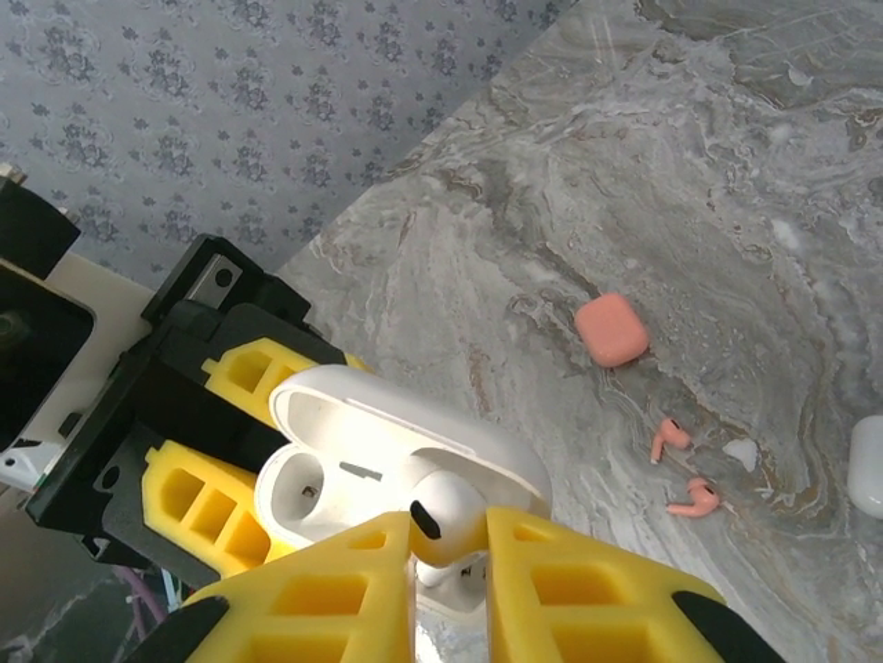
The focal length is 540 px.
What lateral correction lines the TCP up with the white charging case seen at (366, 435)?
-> Left: 1.6 cm.
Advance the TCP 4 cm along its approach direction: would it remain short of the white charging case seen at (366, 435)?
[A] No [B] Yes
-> [A] No
